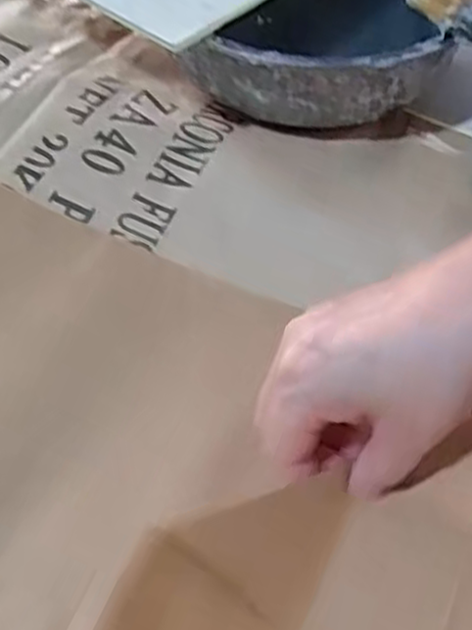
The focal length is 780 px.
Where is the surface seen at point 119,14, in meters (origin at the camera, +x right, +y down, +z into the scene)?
(-0.057, -0.150, 0.398)

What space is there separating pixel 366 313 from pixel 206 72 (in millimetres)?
221

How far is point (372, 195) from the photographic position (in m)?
0.437

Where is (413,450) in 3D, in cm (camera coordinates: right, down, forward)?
(6.7, 5.1, 28.7)

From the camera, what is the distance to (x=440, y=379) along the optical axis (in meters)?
0.264

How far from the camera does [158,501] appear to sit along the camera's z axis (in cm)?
33.3

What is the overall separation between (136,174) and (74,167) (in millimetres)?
35

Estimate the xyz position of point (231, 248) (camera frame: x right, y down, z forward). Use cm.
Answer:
(-0.2, -3.5, 41.6)

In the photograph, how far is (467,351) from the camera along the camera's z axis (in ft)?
0.852

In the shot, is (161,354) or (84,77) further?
(84,77)

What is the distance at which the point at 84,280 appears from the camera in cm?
41.3

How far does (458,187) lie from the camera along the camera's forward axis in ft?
1.444

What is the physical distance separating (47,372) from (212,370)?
0.078m

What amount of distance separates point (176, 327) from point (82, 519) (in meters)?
0.105

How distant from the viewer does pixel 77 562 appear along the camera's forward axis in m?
0.322

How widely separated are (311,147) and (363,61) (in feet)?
0.253

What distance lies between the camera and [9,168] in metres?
0.448

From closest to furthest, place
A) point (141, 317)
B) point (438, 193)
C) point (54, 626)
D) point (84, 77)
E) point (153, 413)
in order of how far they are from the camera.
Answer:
point (54, 626), point (153, 413), point (141, 317), point (438, 193), point (84, 77)

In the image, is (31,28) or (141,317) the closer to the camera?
(141,317)

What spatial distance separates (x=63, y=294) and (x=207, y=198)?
0.094 meters

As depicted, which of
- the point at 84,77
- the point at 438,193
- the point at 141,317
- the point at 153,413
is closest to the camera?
the point at 153,413

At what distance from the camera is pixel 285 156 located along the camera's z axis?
45.2 centimetres

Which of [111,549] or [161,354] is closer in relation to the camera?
[111,549]
